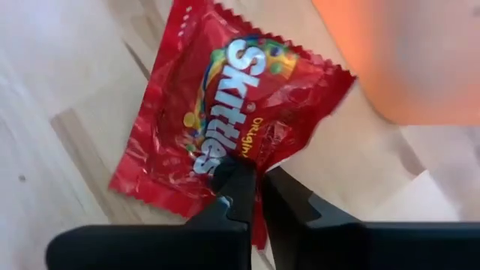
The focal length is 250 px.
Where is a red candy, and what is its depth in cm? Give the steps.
Pixel: (242, 93)
Endpoints: (146, 88), (299, 149)
Apparent span = √((299 - 146)² + (149 - 88)²) = 165 px
True span ≈ 6.3 cm
Distance = focal length × true span / apparent span = 250 × 6.3 / 165 = 9.5 cm
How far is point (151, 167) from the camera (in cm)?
9.2
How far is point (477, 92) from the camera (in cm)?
10.7
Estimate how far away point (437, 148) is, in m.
0.107
